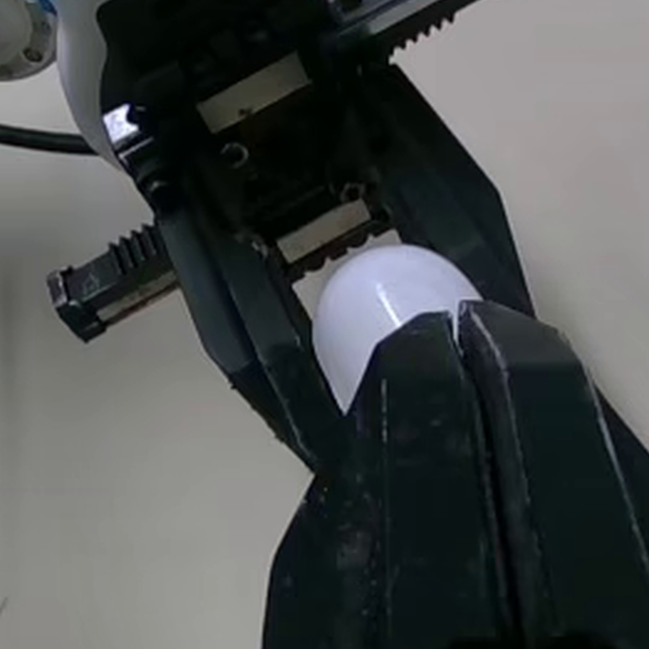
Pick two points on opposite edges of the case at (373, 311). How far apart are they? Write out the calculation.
Physical size ≈ 1.9 cm
Edges: (317, 359), (440, 255)
Apparent size = √((440 − 317)² + (359 − 255)²) = 161 px
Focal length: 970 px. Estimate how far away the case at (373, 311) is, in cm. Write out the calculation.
Distance from the camera = focal length × physical size / apparent size = 970 × 1.9 / 161 = 11.4 cm
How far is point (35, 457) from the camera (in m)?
0.285
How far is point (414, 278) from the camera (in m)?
0.111
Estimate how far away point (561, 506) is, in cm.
6.4
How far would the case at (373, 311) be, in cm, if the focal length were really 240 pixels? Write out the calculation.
Distance from the camera = focal length × physical size / apparent size = 240 × 1.9 / 161 = 2.8 cm
